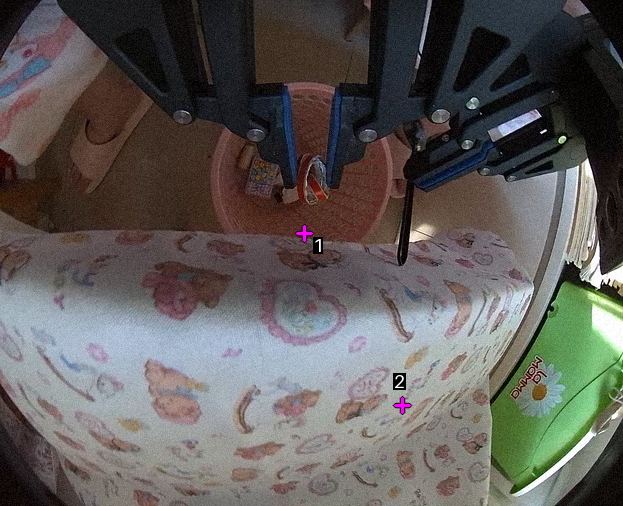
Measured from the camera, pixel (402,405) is 14.8cm away.
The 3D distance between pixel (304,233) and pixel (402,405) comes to 30.9cm.
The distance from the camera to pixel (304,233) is 40.7cm.
